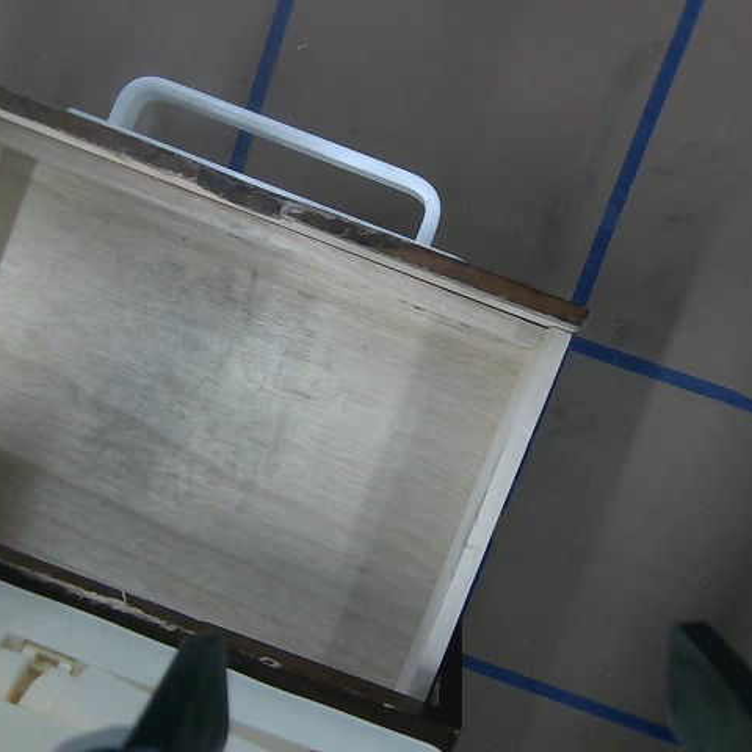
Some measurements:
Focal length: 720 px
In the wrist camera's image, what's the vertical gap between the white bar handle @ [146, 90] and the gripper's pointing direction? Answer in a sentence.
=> Looking through the wrist camera, the vertical separation between the gripper's forward line and the white bar handle @ [146, 90] is 0.179m up.
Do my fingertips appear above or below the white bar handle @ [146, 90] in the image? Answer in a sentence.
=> In the image, the fingertips are below the white bar handle @ [146, 90].
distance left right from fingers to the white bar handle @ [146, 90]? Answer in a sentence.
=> To line the gripper up with the white bar handle @ [146, 90], it needs to move 0.131m to the left.
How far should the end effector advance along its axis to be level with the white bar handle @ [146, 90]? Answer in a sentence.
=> To be level with the white bar handle @ [146, 90], the gripper must still advance 0.209m.
